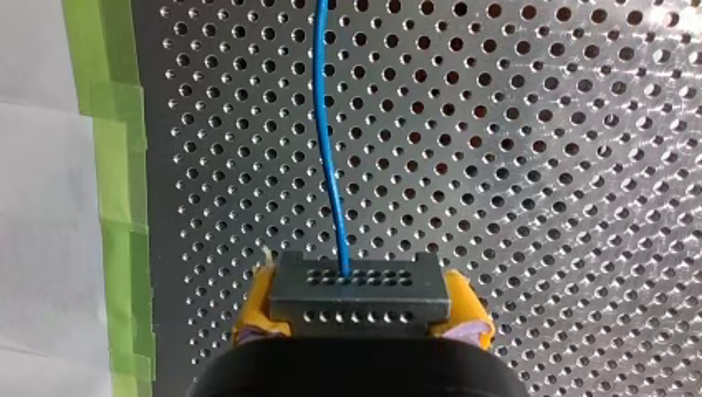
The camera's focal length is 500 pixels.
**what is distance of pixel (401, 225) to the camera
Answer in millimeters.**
359

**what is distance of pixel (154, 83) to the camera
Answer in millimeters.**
348

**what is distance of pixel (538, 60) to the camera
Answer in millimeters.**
307

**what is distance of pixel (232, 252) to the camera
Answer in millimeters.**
388

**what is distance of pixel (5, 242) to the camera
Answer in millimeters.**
427

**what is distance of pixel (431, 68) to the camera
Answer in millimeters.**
318

